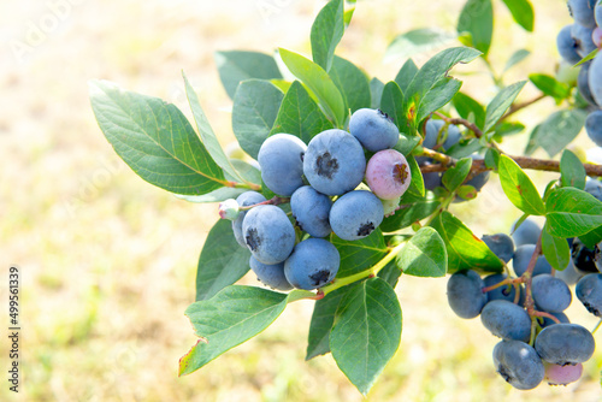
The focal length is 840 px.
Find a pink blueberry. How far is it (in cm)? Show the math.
Location: (388, 175)
Endpoints: (385, 149), (390, 199)
Span in the image = √((390 - 385)² + (199 - 149)²) = 50 px
Real span ≈ 1.2 cm
Distance from the camera = focal length · real span / span in the image = 840 · 1.2 / 50 = 20.2 cm
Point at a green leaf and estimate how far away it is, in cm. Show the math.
Location: (154, 140)
Endpoints: (89, 86), (216, 189)
Span in the image = √((216 - 89)² + (189 - 86)²) = 164 px
Real span ≈ 4.4 cm
Distance from the camera = focal length · real span / span in the image = 840 · 4.4 / 164 = 22.5 cm
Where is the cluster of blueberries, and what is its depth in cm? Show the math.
Location: (319, 197)
Endpoints: (249, 265), (394, 125)
Span in the image = √((394 - 249)² + (265 - 125)²) = 202 px
Real span ≈ 4.9 cm
Distance from the camera = focal length · real span / span in the image = 840 · 4.9 / 202 = 20.4 cm
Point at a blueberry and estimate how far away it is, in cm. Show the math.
Location: (334, 163)
Endpoints: (334, 194), (335, 129)
Span in the image = √((335 - 334)² + (194 - 129)²) = 65 px
Real span ≈ 1.6 cm
Distance from the camera = focal length · real span / span in the image = 840 · 1.6 / 65 = 20.7 cm
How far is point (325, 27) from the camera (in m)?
0.23
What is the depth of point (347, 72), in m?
0.25
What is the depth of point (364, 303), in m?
0.22
